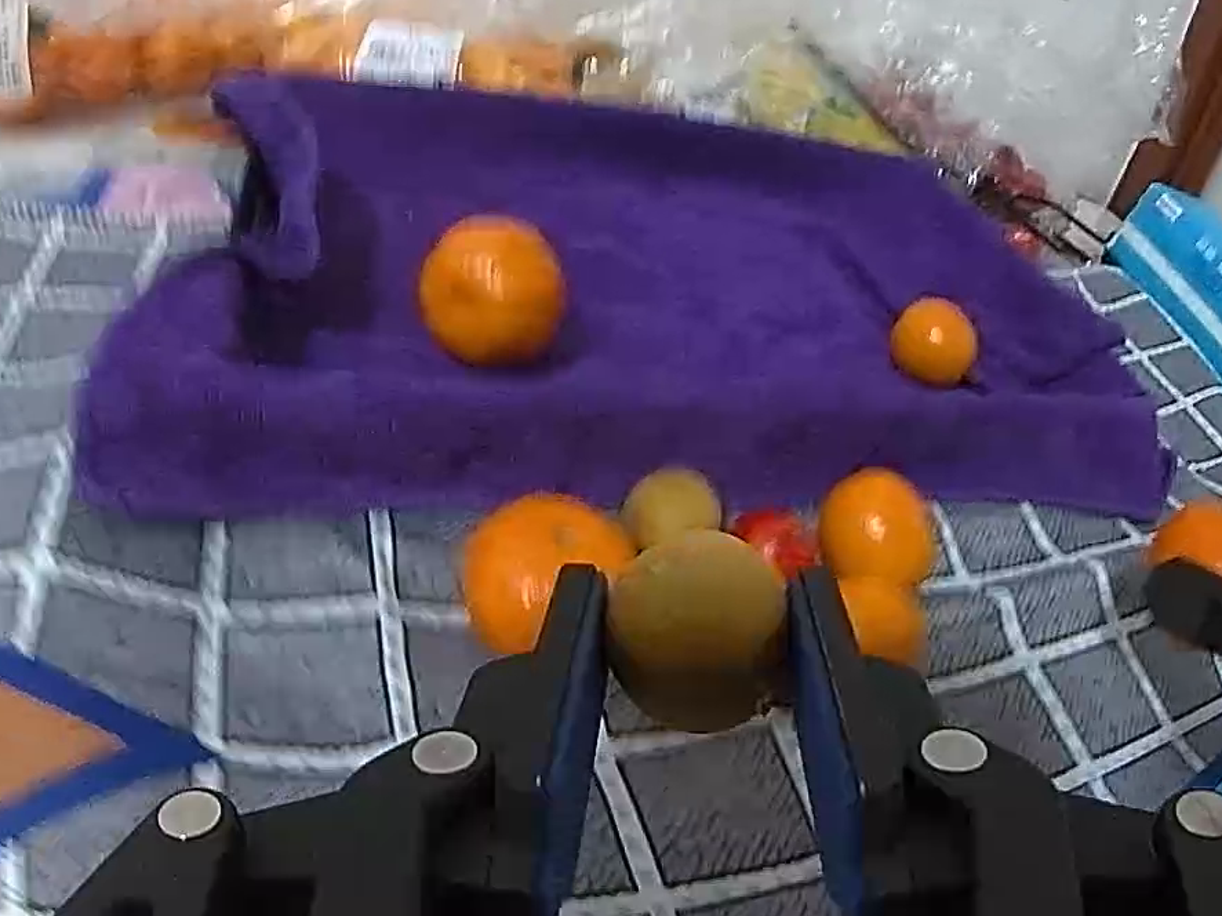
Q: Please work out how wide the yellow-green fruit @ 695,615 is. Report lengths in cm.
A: 2.3
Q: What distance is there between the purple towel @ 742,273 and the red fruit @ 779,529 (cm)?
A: 15.6
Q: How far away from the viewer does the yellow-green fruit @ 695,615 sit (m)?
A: 0.102
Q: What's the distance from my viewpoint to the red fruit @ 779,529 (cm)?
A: 21.4
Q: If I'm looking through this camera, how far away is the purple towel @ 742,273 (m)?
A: 0.347
